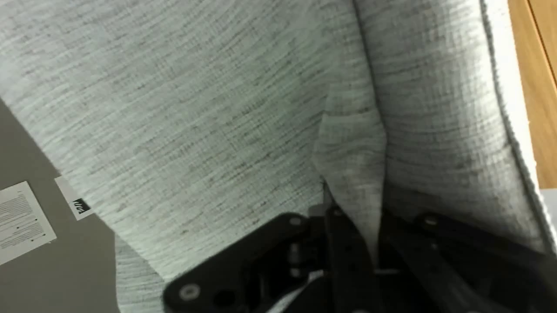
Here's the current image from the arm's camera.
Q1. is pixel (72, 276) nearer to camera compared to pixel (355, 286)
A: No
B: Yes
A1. A: No

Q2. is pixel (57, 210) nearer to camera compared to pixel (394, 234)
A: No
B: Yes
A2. A: No

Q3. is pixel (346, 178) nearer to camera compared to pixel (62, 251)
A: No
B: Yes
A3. B: Yes

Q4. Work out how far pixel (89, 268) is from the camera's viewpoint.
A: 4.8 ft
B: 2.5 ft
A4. A: 4.8 ft

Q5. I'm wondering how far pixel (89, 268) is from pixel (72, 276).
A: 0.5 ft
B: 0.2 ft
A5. B: 0.2 ft

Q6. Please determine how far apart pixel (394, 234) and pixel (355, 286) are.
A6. 0.1 ft.

